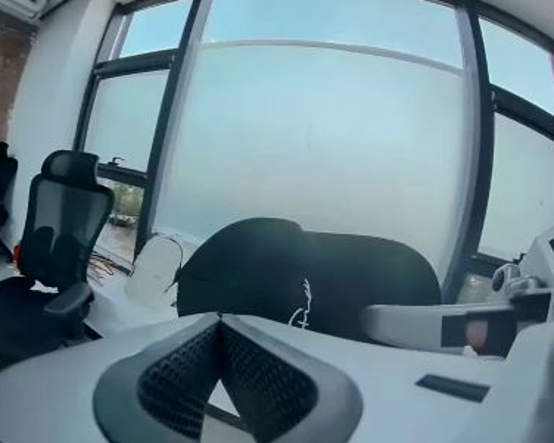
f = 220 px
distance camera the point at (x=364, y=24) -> Roughly 97.8 centimetres.
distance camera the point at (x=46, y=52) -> Roughly 96.8 centimetres.
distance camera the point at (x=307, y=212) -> Roughly 115.2 centimetres.
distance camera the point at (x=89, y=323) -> Roughly 101.7 centimetres.
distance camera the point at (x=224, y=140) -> Roughly 118.6 centimetres.
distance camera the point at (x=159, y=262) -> Roughly 107.8 centimetres.
